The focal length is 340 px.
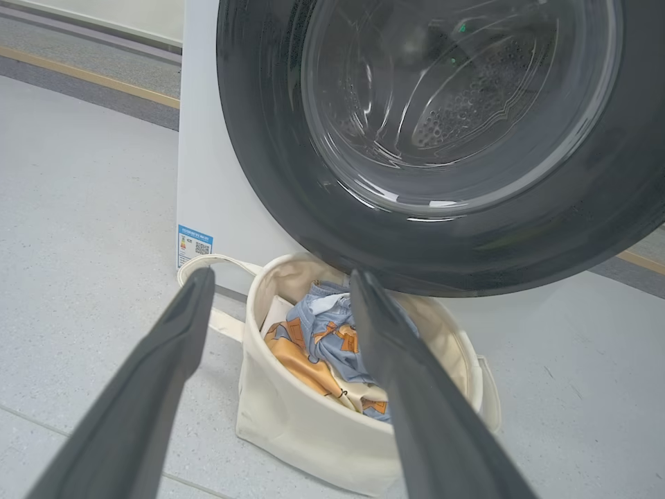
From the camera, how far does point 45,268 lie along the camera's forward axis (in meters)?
0.589

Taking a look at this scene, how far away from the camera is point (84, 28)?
113.2cm

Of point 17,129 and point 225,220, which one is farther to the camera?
point 17,129

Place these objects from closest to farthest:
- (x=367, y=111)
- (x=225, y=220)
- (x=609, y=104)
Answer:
(x=609, y=104) → (x=367, y=111) → (x=225, y=220)

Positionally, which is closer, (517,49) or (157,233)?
(517,49)

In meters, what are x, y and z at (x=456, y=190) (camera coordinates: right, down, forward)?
(0.161, -0.077, 0.466)

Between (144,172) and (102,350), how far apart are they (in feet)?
1.827

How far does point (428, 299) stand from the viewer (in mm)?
531

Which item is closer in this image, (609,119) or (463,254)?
(609,119)

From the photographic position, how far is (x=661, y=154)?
1.159 feet

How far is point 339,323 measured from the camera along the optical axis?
0.427 m

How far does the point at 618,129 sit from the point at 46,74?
149.2 centimetres

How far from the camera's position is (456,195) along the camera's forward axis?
0.465 metres

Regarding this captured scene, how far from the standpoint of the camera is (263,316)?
49.6cm

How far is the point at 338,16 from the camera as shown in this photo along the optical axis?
0.369 metres

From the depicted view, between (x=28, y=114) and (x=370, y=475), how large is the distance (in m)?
1.306

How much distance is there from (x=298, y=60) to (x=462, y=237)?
0.298 m

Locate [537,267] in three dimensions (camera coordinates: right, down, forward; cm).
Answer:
(25.0, 2.3, 44.5)

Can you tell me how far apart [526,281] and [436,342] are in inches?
5.82

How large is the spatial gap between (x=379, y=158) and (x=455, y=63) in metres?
0.139

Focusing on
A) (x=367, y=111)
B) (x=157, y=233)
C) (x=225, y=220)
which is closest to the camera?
(x=367, y=111)

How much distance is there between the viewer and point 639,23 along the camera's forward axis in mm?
306

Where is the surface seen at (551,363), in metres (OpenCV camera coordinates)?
(0.485, 0.254, 0.809)
